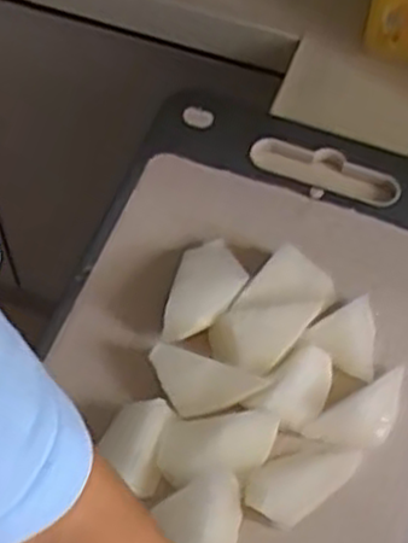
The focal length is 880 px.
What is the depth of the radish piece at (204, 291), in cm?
56.8
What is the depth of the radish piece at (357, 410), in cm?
54.1
